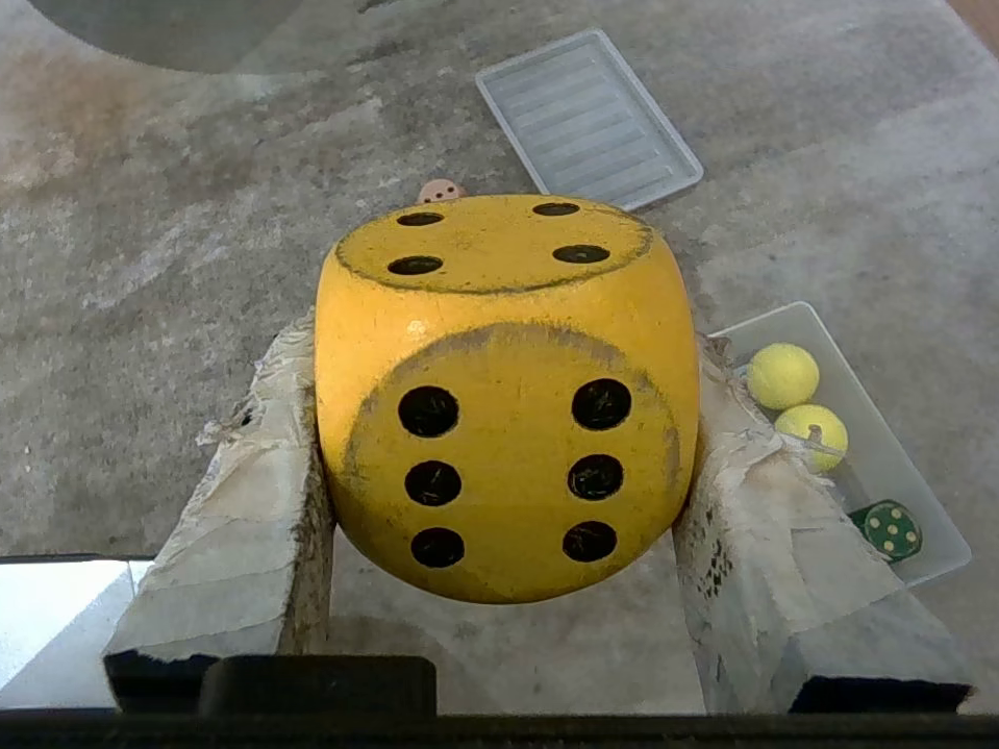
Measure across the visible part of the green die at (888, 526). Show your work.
True span ≈ 5.9 cm
Edges: (872, 505), (911, 555)
Span in the image = √((911 − 872)² + (555 − 505)²) = 63 px
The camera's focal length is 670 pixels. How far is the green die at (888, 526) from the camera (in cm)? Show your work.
Distance = focal length × true span ÷ span in the image = 670 × 5.9 ÷ 63 = 62.7 cm
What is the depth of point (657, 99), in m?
0.848
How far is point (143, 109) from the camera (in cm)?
92.7
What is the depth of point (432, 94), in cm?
88.6
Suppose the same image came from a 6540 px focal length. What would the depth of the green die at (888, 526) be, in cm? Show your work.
Distance = focal length × true span ÷ span in the image = 6540 × 5.9 ÷ 63 = 612.5 cm
